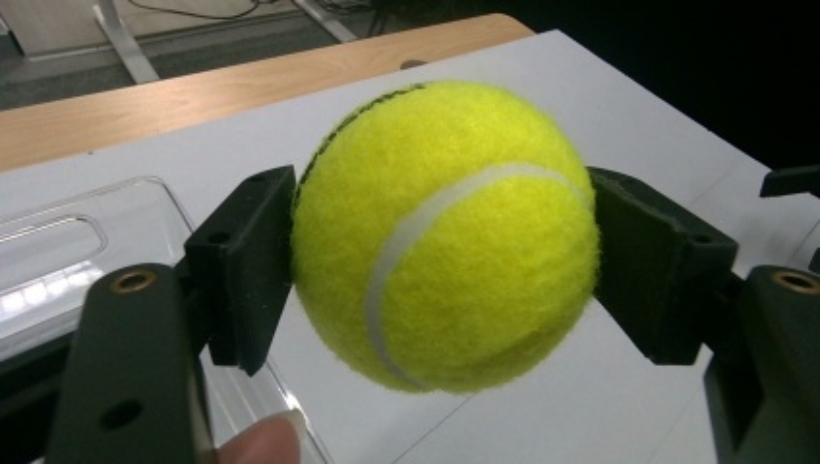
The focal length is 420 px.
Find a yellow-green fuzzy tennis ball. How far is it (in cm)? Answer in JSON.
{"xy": [445, 231], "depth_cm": 7.3}
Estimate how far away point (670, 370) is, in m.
0.294
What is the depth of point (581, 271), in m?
0.085
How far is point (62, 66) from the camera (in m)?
1.318
